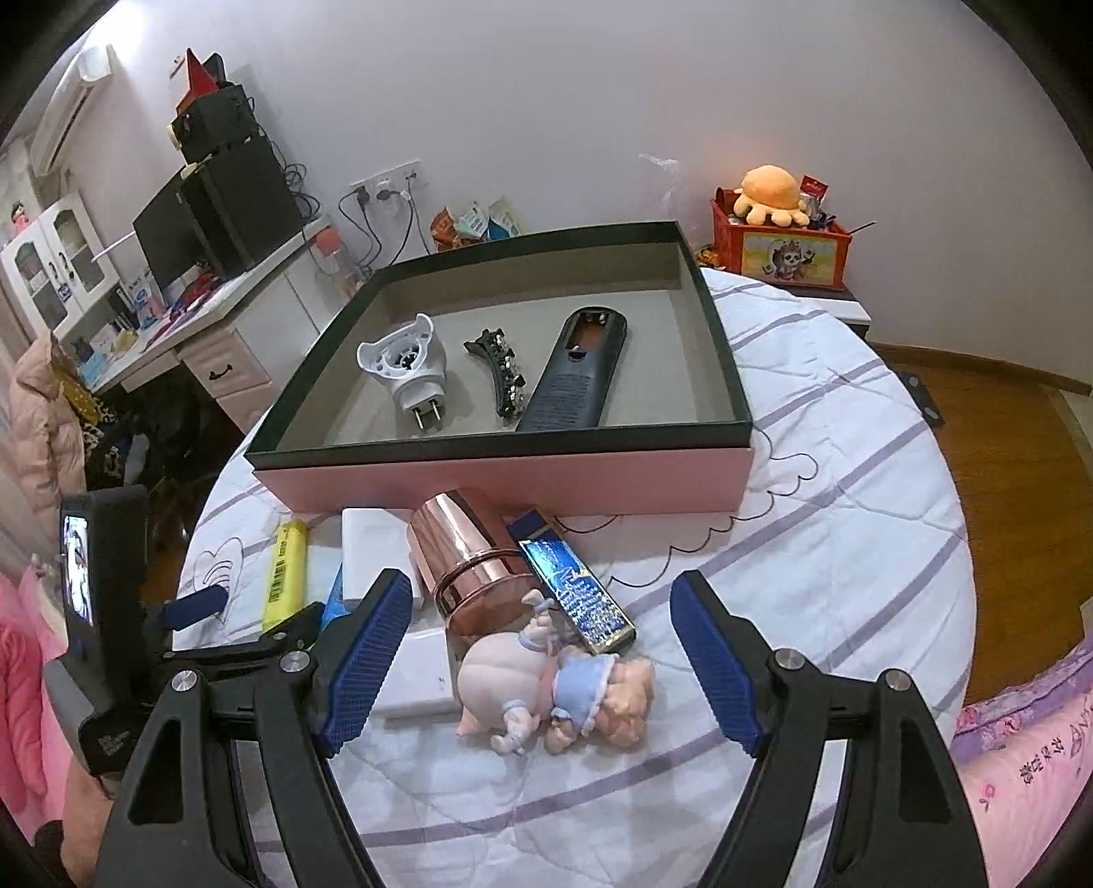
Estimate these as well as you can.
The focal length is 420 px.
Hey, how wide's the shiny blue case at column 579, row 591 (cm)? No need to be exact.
2 cm.
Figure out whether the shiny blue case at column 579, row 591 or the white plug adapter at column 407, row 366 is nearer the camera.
The shiny blue case.
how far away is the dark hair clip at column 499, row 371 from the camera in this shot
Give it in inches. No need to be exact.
11 in.
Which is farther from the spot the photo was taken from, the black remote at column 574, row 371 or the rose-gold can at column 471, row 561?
The black remote.
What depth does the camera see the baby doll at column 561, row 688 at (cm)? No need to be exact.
14 cm.
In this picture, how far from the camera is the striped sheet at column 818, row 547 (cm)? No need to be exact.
17 cm.
